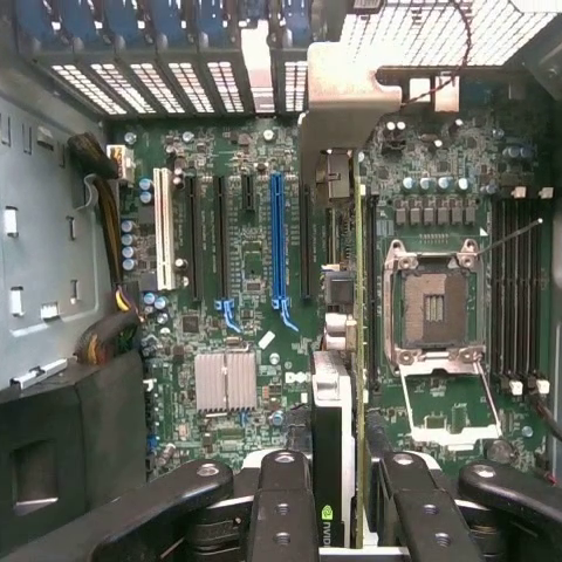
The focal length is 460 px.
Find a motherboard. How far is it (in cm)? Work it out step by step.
Location: (242, 262)
Endpoints: (140, 291), (548, 274)
Span in the image = √((548 − 140)² + (291 − 274)²) = 408 px
Real span ≈ 30.8 cm
Depth = focal length × real span / span in the image = 460 × 30.8 / 408 = 34.7 cm
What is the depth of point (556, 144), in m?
0.34
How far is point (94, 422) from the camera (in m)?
0.24
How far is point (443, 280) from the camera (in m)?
0.35
